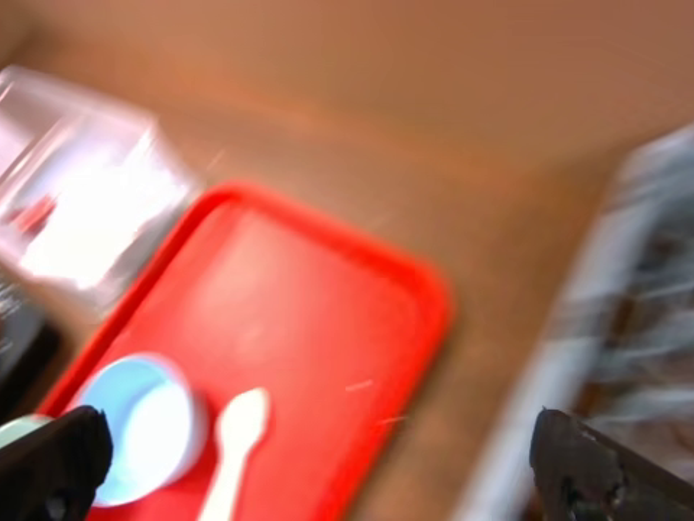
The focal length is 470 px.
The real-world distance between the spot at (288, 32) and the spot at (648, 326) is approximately 15.7 in.
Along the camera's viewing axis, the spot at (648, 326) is 13.9 in out.
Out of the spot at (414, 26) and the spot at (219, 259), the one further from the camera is the spot at (219, 259).
